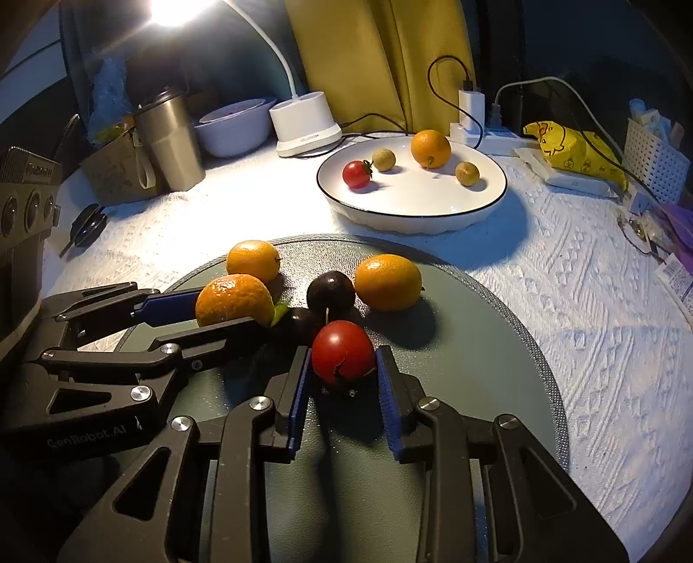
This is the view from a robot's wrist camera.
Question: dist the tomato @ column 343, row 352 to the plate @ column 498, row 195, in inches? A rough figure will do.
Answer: Approximately 7 in.

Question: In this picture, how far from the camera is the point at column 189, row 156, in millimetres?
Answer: It's 318 mm away.

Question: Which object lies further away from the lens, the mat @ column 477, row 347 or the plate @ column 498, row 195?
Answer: That would be the plate.

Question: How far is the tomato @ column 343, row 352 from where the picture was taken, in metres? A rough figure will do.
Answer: 0.11 m from the camera.

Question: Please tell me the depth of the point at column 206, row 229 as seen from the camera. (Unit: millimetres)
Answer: Approximately 256 mm.

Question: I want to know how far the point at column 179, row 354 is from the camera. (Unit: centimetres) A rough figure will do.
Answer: 9 cm from the camera.

